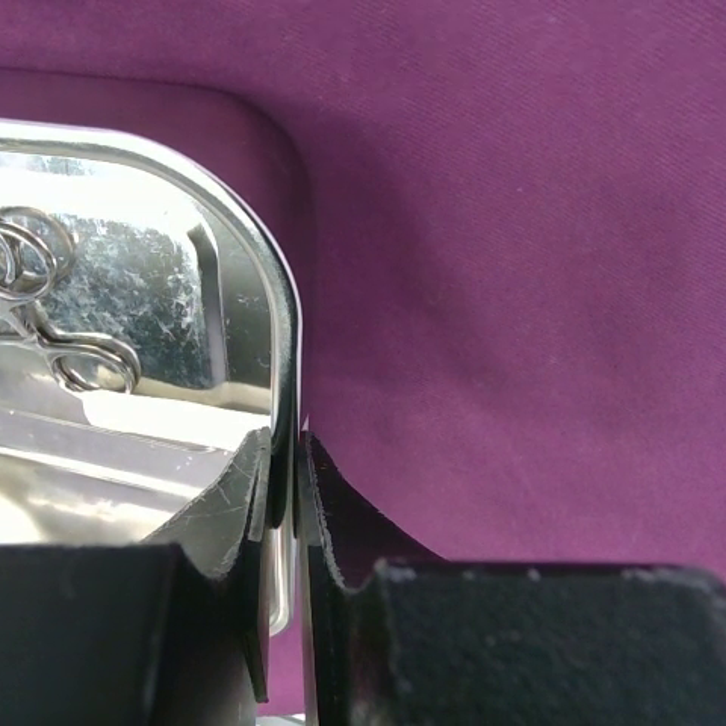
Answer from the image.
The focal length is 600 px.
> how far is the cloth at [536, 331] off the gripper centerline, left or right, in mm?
58 mm to the right.
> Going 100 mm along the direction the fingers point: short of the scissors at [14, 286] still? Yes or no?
No.
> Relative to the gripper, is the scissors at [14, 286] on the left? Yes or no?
Yes.
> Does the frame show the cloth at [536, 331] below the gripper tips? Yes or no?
No.
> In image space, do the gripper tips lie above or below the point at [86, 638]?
Above.
